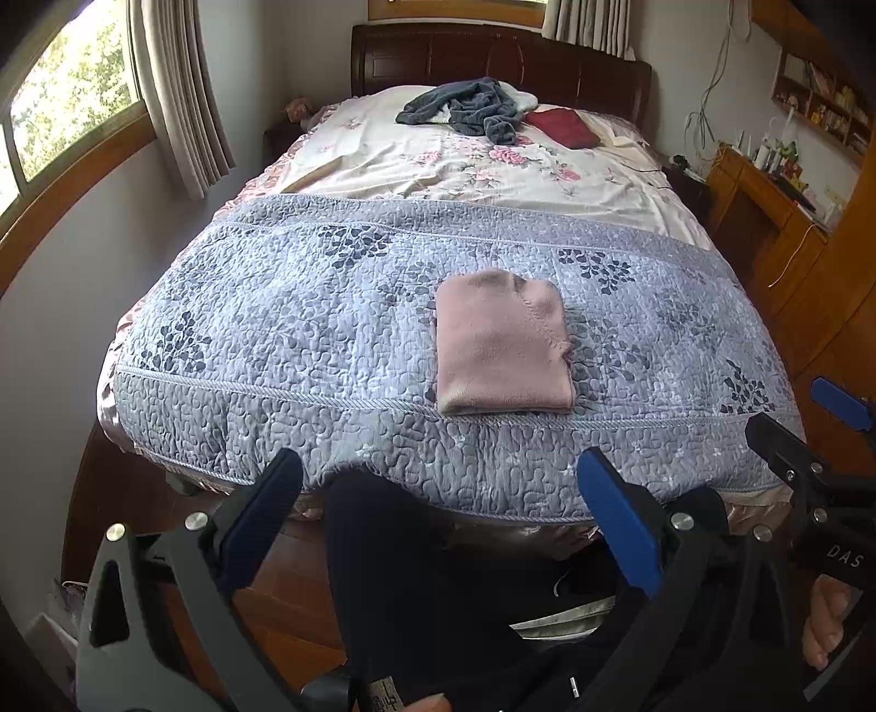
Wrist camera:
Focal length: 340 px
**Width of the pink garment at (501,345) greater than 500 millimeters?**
No.

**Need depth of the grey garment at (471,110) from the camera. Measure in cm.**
118.0 centimeters.

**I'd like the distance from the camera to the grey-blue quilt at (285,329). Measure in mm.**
558 millimeters.

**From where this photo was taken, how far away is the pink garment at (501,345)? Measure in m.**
0.506 meters.

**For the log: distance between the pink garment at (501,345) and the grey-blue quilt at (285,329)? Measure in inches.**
14.8 inches.

